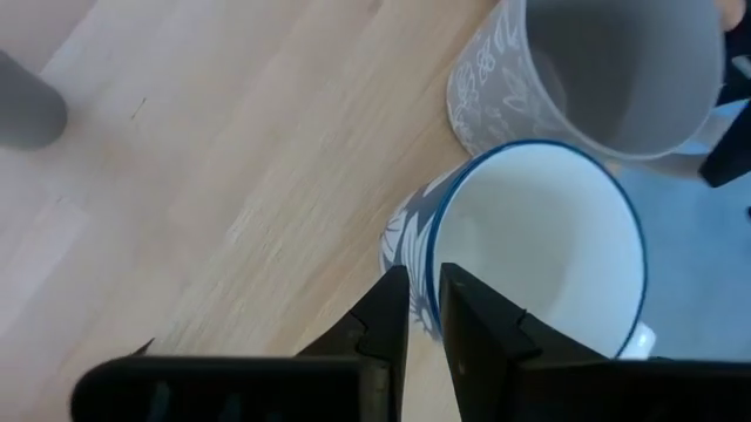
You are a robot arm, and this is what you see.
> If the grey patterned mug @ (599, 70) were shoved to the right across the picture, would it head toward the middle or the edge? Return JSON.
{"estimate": "the edge"}
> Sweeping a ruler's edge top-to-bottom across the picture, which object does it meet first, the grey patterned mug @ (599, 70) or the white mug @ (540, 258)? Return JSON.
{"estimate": "the grey patterned mug"}
